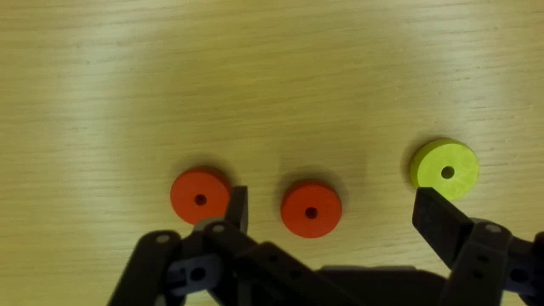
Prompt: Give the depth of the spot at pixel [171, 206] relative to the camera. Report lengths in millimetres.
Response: It's 198 mm away.

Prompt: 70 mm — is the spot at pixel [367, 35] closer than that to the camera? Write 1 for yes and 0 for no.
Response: 0

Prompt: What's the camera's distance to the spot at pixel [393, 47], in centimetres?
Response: Maybe 17.1 cm.

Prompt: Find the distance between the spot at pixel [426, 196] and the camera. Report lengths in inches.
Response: It's about 5.8 in away.

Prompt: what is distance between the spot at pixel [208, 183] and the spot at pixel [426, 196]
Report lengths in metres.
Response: It comes to 0.116 m.

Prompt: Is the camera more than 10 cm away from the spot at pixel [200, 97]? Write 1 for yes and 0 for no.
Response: 1

